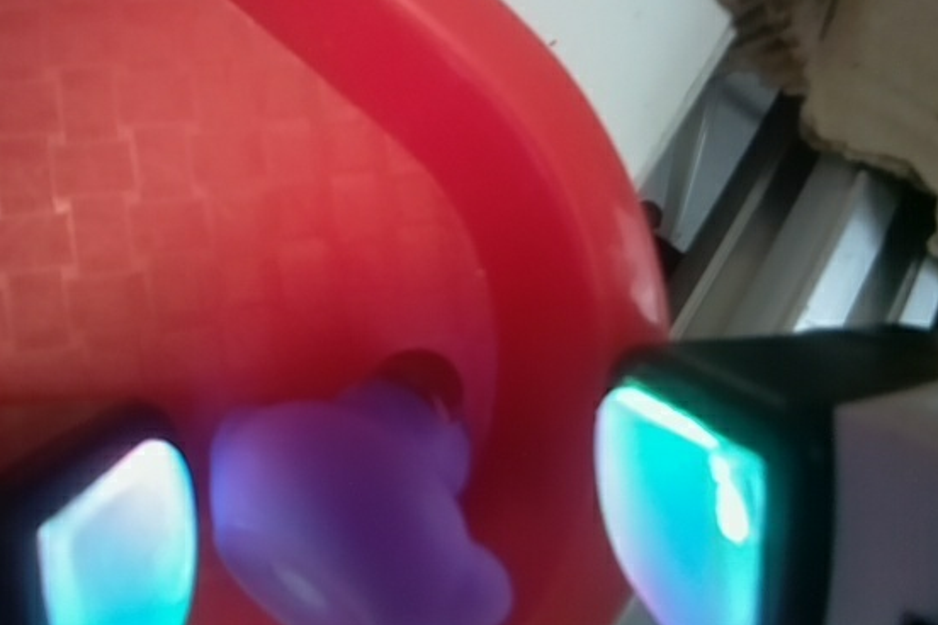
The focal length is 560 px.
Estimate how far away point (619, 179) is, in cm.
6.8
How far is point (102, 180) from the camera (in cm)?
6.8
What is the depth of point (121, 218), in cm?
6.9
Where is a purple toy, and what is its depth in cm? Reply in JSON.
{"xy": [340, 530], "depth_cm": 5.1}
